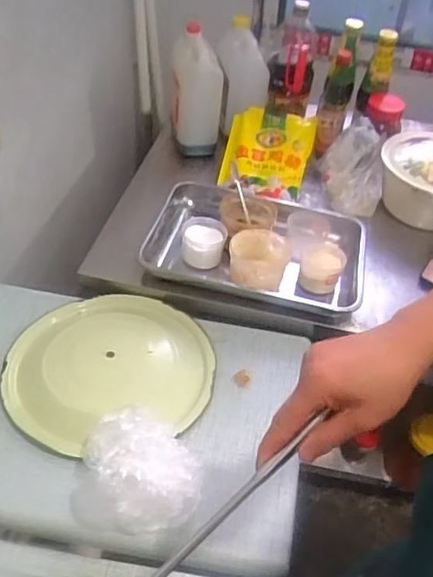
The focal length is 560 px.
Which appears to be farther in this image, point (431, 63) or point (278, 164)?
point (431, 63)

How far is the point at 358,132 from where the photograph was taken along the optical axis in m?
1.18

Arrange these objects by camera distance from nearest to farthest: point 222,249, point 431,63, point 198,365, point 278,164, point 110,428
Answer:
point 110,428, point 198,365, point 222,249, point 278,164, point 431,63

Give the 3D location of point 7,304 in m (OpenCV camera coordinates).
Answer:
(-0.341, 0.028, 0.937)

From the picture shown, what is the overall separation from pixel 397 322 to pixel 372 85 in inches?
35.36

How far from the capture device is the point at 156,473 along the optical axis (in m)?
0.66

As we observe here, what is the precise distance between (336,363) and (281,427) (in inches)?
2.48

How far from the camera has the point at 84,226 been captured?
50.56 inches

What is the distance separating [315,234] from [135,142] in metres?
0.69

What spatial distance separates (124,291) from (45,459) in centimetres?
31.7

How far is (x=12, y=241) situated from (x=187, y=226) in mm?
409

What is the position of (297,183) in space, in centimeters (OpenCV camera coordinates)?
(16.1, -20.6, 112.3)

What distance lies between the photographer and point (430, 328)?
1.368 feet

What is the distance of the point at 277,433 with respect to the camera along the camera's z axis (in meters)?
0.41

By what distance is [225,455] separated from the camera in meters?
0.76

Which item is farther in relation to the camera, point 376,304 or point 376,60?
point 376,60

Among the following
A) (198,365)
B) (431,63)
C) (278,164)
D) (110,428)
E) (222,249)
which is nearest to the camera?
(110,428)

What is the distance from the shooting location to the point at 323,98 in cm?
121.9

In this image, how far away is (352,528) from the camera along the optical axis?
4.496 feet

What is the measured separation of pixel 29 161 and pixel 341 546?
114.8 centimetres

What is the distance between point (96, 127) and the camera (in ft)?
4.57

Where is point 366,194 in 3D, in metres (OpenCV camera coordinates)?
(0.296, -0.185, 1.115)

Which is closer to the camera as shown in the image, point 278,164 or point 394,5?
point 278,164
